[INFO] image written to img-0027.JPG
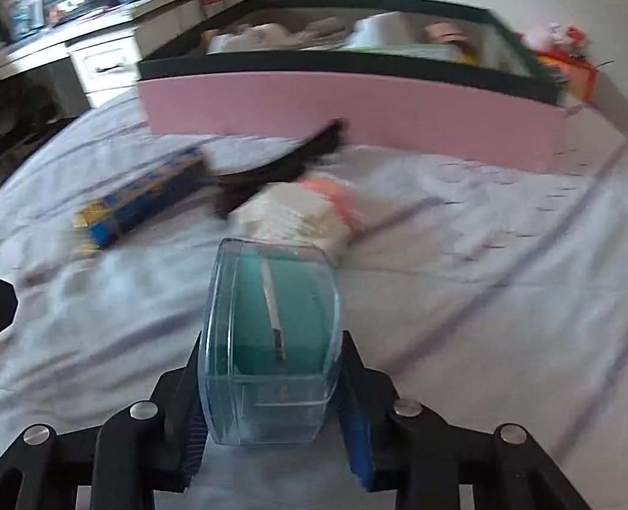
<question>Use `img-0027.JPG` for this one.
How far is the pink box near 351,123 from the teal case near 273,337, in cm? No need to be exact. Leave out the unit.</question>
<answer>16</answer>
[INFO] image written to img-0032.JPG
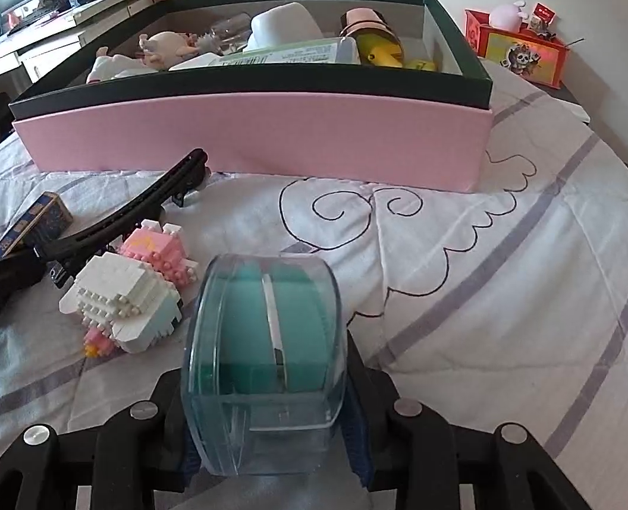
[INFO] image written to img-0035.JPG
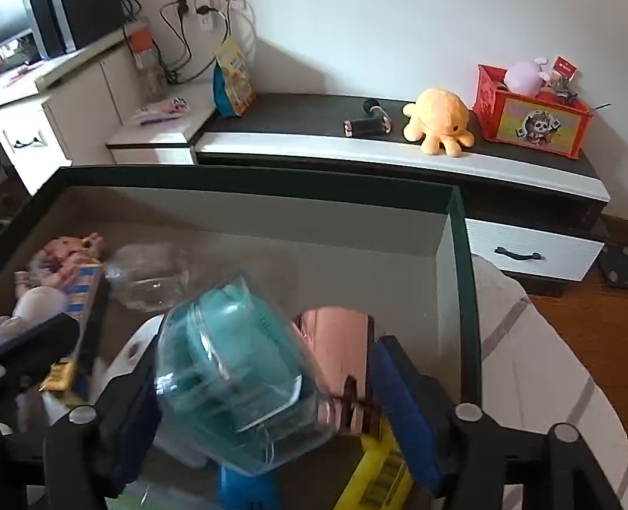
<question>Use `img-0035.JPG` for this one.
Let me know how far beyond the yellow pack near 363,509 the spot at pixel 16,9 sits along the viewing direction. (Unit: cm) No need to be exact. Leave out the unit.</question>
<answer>69</answer>
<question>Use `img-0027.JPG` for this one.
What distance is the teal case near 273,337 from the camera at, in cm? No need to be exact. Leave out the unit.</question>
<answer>9</answer>
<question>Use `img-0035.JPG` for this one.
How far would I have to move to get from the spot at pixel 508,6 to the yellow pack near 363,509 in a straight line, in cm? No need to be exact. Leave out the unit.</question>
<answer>122</answer>
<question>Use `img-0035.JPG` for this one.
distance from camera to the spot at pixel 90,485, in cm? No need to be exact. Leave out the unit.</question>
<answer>5</answer>
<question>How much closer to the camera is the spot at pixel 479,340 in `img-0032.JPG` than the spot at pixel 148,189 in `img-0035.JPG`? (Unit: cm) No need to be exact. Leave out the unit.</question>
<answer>11</answer>
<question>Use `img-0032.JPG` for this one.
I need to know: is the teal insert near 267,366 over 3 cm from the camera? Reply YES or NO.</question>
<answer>YES</answer>
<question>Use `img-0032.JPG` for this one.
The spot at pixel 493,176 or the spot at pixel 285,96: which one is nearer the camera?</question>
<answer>spot at pixel 285,96</answer>
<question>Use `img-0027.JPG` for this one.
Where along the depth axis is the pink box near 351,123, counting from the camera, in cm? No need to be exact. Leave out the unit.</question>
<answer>21</answer>
